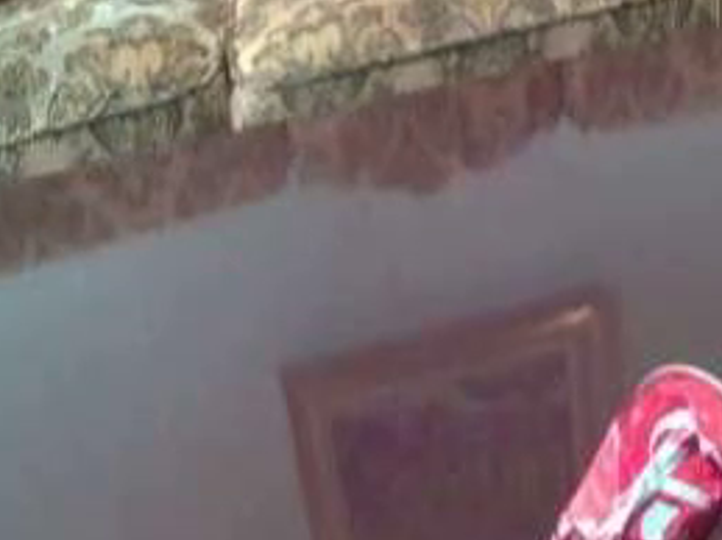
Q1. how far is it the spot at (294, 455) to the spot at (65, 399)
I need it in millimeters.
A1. 126 mm.

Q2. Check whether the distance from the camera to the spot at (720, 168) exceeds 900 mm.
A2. No.

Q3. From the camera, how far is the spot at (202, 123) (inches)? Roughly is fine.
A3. 40 in.

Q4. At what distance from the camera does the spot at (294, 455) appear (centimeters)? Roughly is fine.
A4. 37 cm.

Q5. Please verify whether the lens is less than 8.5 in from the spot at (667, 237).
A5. No.

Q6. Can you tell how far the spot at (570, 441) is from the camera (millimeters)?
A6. 342 mm.

